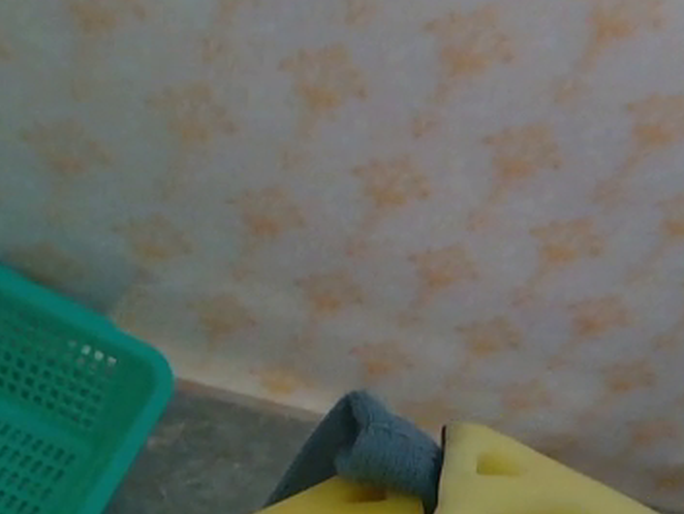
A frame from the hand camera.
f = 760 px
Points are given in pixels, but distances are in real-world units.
distance point (x=270, y=132) to point (x=520, y=299) = 0.25 m
distance point (x=655, y=313) to point (x=252, y=12) = 0.40 m
distance point (x=650, y=173) to point (x=543, y=392) = 0.26 m
